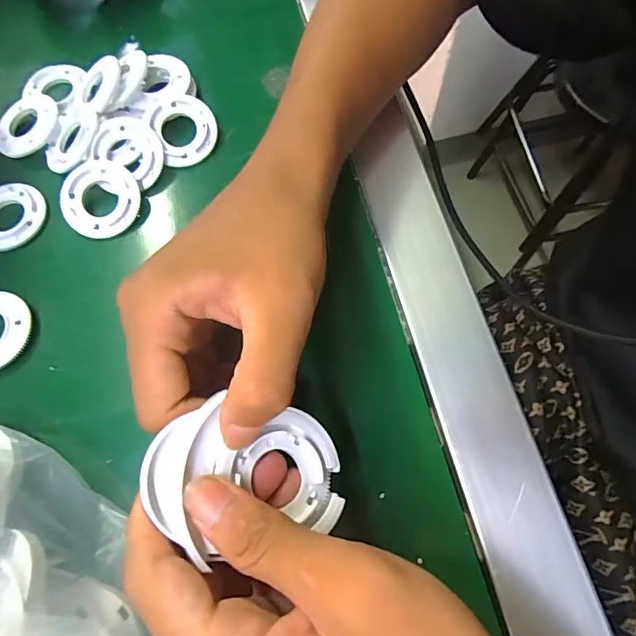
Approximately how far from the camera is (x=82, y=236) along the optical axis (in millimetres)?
249

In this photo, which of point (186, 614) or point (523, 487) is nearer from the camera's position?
point (186, 614)

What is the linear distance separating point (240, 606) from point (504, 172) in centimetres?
140.2

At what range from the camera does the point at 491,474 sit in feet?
0.66

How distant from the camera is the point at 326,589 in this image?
0.399 feet

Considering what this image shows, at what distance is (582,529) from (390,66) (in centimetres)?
35.0

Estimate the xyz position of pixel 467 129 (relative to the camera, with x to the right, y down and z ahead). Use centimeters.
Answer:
(41.3, -52.1, 124.8)

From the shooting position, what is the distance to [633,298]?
0.28m

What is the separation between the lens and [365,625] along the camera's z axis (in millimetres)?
115

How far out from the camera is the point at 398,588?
12.1 cm

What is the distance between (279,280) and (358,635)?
0.339ft

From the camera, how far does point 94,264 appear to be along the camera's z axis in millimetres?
246

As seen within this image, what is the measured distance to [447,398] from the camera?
0.693ft

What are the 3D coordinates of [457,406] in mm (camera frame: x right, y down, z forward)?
(65, 41, 210)

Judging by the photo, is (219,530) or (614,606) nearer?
(219,530)

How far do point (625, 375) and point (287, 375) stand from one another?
0.26 meters

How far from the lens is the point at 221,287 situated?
6.08 inches

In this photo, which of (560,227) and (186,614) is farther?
(560,227)

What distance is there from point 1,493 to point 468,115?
4.321 ft

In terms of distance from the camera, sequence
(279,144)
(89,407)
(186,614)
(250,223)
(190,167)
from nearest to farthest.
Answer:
(186,614) → (250,223) → (279,144) → (89,407) → (190,167)

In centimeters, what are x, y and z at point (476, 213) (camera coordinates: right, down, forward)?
(47.6, -31.6, 136.1)

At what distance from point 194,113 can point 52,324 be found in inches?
5.71

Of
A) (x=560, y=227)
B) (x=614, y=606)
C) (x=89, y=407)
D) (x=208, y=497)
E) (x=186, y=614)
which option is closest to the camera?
(x=186, y=614)
